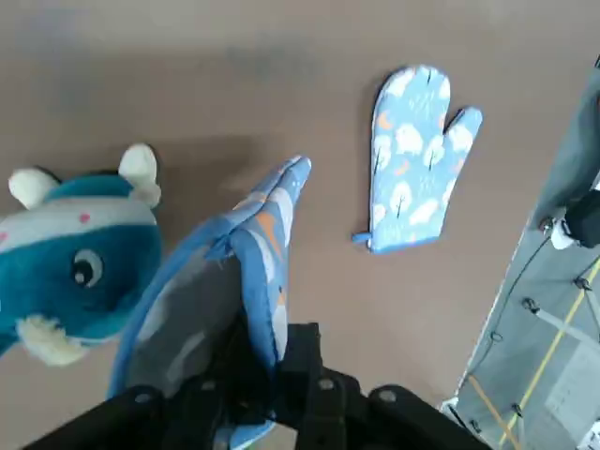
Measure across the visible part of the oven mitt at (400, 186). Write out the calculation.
Physical size ≈ 25.8 cm
Edges: (376, 252), (443, 73)
Size in the image = √((443 − 376)² + (252 − 73)²) = 191 px
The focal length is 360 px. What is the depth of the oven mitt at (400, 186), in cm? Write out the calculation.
Distance from the camera = focal length × physical size / size in the image = 360 × 25.8 / 191 = 48.6 cm
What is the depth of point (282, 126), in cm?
42.4
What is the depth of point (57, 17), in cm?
30.9
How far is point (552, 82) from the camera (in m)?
0.53
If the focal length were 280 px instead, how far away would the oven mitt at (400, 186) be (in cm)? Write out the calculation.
Distance from the camera = focal length × physical size / size in the image = 280 × 25.8 / 191 = 37.8 cm
